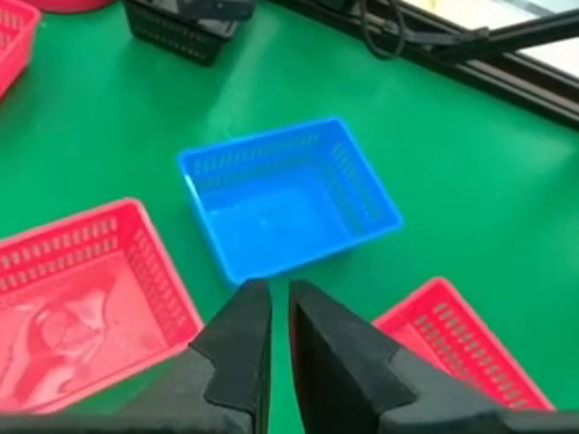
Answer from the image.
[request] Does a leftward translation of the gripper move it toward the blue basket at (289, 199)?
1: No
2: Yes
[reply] 1
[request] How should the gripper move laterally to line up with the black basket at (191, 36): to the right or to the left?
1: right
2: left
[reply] 2
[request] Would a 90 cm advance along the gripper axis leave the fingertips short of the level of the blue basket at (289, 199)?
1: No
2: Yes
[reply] 1
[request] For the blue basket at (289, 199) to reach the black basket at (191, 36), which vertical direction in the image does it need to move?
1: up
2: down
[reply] 1
